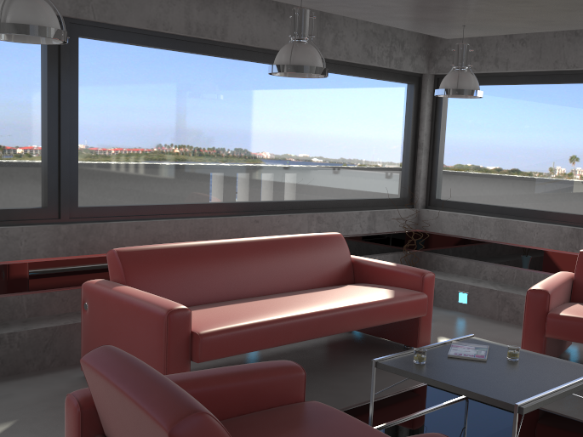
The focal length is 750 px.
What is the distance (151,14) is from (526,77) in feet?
12.6

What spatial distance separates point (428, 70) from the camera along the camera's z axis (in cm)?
835

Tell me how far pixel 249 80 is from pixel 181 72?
28.8 inches

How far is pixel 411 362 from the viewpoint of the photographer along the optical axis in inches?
170

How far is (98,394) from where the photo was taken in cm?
271

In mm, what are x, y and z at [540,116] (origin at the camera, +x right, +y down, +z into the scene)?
(2514, -1024, 7584)

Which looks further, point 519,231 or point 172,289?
point 519,231

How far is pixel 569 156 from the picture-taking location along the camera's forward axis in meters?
7.37

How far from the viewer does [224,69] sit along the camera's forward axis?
21.8 feet

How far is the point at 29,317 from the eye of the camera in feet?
18.0

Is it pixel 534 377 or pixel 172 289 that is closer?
pixel 534 377

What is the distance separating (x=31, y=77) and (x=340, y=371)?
306 centimetres

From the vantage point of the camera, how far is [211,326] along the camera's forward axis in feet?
15.0

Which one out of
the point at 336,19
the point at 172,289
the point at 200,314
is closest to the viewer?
the point at 200,314

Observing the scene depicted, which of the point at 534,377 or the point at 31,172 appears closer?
the point at 534,377

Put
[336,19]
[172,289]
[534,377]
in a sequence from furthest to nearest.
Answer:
[336,19] > [172,289] > [534,377]

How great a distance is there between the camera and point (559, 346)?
594 centimetres

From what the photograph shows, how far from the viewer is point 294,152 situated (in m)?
7.32

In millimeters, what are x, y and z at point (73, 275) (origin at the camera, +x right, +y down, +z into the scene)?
(-1632, 433, 5700)

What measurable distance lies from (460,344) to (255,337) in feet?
4.25

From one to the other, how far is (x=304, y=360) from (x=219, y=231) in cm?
149

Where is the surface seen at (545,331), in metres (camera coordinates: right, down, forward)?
(1.88, 0.83, 5.50)

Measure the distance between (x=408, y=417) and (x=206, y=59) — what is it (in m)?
3.52
